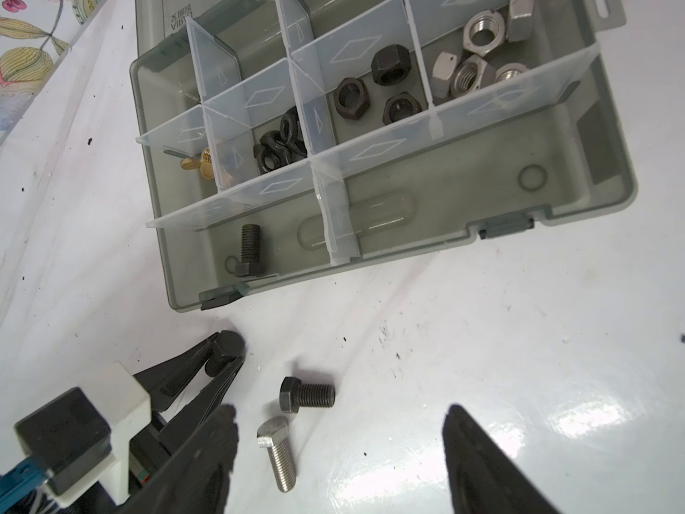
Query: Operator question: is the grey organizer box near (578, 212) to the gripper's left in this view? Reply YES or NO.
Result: NO
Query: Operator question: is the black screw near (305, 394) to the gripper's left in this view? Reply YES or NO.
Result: YES
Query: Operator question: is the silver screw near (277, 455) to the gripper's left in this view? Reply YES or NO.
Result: YES
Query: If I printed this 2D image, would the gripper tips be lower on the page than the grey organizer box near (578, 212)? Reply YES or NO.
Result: YES
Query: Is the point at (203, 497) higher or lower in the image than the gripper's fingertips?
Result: lower
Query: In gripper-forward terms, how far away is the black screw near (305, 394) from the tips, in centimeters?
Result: 10.6 cm
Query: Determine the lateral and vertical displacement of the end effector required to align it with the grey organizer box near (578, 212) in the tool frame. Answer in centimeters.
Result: 11.6 cm to the right and 3.5 cm up
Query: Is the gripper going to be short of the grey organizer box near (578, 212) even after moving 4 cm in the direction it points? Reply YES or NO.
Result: YES
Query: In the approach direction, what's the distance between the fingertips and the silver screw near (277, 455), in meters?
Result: 0.093 m
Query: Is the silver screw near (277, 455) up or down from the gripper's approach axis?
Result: down
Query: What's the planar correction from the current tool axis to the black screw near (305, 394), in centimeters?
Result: 2.7 cm to the left and 11.3 cm down
